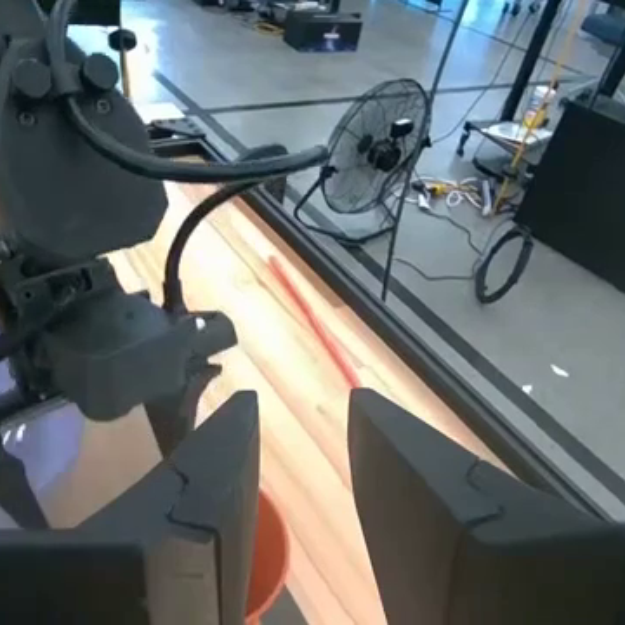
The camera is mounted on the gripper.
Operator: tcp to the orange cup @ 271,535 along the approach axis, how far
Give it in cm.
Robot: About 12.5 centimeters.
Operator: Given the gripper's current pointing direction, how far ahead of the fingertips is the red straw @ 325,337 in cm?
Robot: About 40.1 centimeters.
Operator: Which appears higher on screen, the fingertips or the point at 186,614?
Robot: The fingertips.
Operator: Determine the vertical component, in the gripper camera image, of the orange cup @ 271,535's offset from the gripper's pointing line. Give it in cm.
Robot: Down: 14.3 centimeters.
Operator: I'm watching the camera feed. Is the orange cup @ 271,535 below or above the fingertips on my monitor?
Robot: Below.
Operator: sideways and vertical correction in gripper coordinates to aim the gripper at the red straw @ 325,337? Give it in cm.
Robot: Right: 5.7 centimeters and down: 15.4 centimeters.
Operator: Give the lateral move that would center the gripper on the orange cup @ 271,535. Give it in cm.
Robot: Left: 0.2 centimeters.
